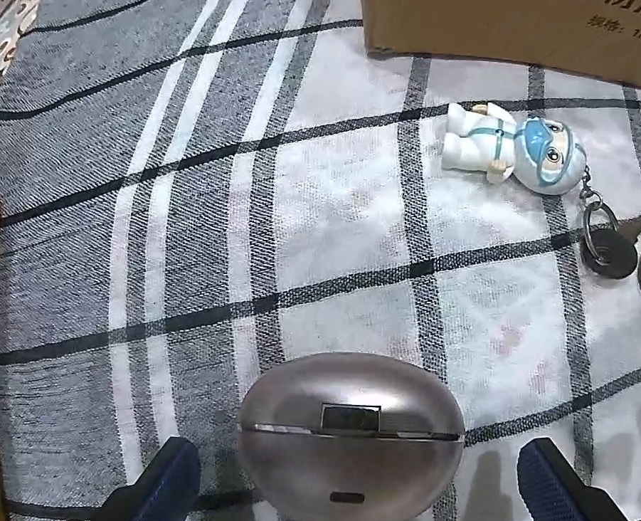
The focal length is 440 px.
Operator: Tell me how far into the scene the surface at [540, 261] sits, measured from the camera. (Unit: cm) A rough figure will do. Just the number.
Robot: 14
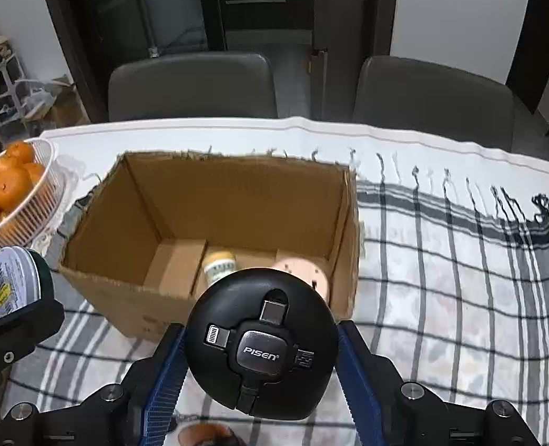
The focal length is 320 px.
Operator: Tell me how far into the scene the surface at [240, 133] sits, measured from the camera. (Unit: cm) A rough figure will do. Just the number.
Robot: 57
